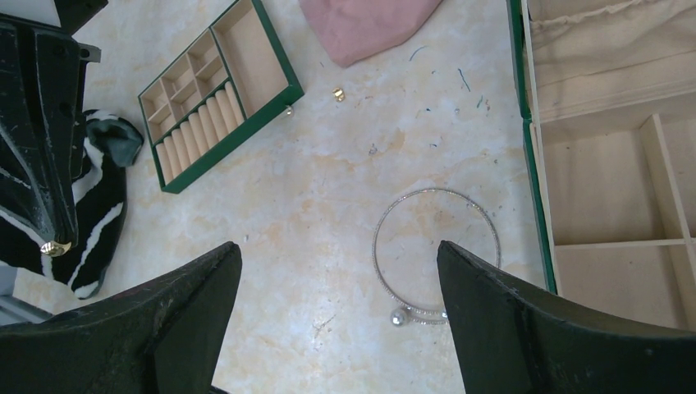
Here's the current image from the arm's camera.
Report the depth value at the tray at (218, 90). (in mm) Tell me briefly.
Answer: Around 415 millimeters.
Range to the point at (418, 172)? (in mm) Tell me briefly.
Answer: It's about 316 millimeters away.
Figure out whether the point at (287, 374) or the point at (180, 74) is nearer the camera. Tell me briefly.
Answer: The point at (287, 374) is in front.
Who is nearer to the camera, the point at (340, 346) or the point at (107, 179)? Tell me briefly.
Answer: Pretty sure it's the point at (340, 346).
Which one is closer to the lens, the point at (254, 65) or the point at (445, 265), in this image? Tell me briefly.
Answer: Going with the point at (445, 265).
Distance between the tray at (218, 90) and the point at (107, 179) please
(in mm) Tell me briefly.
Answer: Estimated: 226 millimeters.
